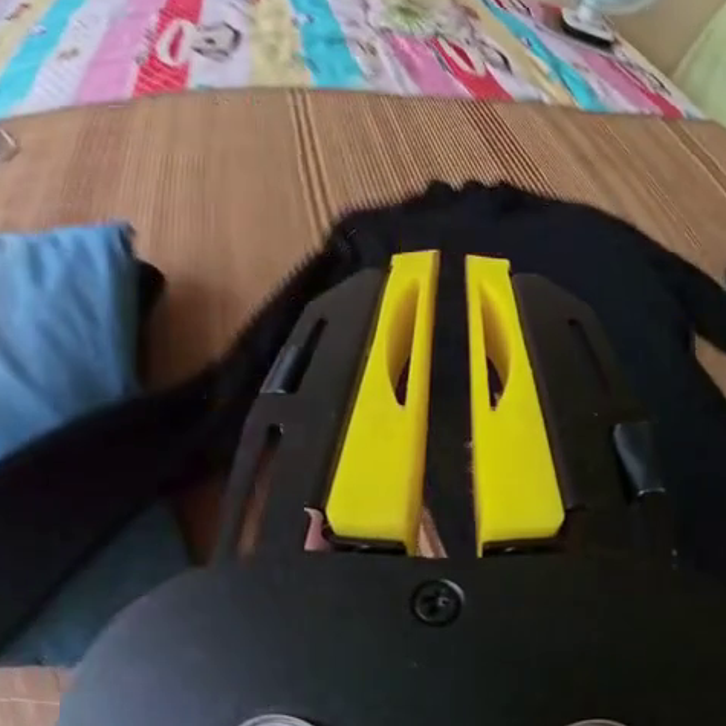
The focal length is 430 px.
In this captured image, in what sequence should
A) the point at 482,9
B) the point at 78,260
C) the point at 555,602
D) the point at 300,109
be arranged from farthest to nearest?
the point at 482,9 → the point at 300,109 → the point at 78,260 → the point at 555,602

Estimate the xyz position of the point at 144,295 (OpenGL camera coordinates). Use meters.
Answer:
(-0.231, 0.060, -0.428)

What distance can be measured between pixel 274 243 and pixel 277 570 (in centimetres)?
52.8

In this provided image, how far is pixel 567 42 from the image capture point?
44.15 inches

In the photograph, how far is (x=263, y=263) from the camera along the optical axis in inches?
20.77

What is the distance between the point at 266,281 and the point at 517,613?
19.76 inches

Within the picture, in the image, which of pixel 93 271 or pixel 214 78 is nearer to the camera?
pixel 93 271

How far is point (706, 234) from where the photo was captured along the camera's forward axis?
69.5 cm

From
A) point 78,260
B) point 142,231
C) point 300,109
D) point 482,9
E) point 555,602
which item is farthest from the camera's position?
point 482,9

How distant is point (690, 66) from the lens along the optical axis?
152.8 centimetres

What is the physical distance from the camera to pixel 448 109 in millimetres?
769

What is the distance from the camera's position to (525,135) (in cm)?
76.3

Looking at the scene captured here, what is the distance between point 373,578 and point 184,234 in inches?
22.14

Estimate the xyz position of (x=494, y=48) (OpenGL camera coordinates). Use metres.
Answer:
(0.348, 0.899, -0.974)

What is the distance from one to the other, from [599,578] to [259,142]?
0.724m

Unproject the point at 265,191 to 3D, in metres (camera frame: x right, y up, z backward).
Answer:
(-0.148, 0.237, -0.585)

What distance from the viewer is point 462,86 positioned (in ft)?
2.766

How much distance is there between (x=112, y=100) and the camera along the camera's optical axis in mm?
648

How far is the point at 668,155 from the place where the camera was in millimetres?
825

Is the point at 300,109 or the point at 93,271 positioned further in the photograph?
the point at 300,109

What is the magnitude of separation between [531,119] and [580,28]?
902 mm

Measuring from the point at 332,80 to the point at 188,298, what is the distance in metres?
0.580

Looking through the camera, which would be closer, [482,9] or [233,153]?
[233,153]
